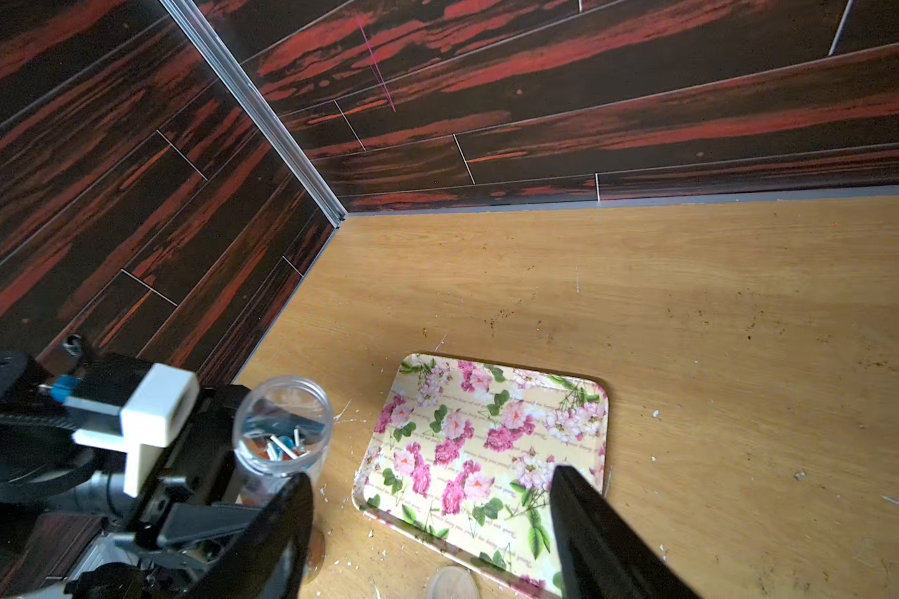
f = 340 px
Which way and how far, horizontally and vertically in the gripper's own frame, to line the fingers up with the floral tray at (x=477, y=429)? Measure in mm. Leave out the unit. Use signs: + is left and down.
-64, 248
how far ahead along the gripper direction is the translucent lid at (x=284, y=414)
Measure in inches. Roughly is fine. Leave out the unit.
3
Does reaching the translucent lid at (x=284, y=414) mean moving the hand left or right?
left
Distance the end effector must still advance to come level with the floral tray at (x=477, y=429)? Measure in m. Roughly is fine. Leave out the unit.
0.25
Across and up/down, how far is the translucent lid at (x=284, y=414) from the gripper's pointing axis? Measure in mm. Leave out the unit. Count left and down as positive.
83, 57
